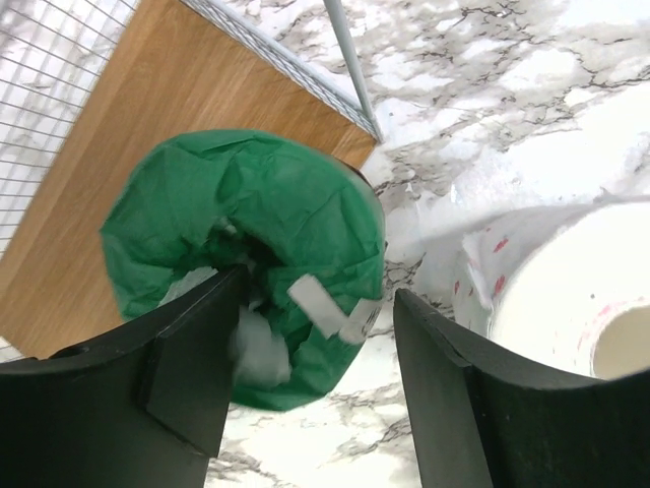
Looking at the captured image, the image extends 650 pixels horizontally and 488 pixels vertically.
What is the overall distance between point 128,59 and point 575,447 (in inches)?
12.83

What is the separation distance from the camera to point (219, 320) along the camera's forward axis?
0.121 meters

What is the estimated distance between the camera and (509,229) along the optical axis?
0.660 feet

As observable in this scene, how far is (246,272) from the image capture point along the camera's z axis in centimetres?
14.6

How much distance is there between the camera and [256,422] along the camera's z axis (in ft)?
0.967

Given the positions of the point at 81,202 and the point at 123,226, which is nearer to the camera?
the point at 123,226

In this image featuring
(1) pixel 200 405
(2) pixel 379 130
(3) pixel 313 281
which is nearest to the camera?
(1) pixel 200 405

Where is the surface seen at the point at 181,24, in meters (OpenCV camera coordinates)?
(-0.099, -0.151, 0.266)

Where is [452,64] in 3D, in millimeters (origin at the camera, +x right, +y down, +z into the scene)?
(78, -115, 248)

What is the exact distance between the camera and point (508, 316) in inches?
5.74

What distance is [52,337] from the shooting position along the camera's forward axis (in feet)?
1.006

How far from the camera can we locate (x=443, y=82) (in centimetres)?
25.0

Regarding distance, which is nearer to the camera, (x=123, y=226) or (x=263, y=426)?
(x=123, y=226)

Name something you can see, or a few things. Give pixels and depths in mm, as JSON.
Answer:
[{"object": "bottom board", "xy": [122, 153], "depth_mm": 283}]

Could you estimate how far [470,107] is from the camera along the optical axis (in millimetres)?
248

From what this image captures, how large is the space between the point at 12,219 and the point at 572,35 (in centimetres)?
41.4

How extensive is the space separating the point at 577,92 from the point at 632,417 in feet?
0.854

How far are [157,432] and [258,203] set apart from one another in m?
0.079
